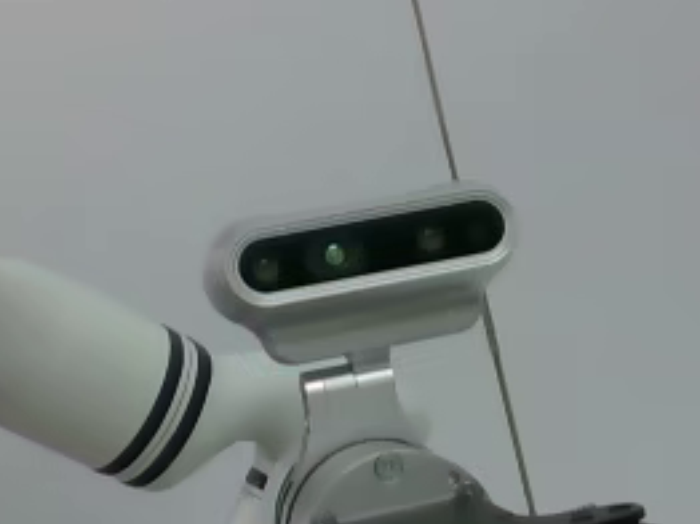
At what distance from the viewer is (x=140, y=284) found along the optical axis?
87.2cm

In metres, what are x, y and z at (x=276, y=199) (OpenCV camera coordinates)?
(-0.040, -0.034, 0.876)

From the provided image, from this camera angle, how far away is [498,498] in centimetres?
89.1

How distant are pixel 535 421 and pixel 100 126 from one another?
0.933 ft

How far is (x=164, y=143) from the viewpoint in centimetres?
87.1

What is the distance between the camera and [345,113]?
0.877m

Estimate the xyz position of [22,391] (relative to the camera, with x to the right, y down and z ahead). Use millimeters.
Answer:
(-107, 43, 535)

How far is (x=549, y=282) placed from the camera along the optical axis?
0.887 meters

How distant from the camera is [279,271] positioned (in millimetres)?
483

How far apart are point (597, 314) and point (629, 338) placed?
23 millimetres

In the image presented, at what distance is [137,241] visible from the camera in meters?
0.872

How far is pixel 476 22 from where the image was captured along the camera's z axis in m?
0.880

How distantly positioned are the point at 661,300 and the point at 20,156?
1.167 feet

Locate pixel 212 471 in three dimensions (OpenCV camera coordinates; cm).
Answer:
(-7.4, 11.4, 87.4)

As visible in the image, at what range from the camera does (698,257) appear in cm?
89.4
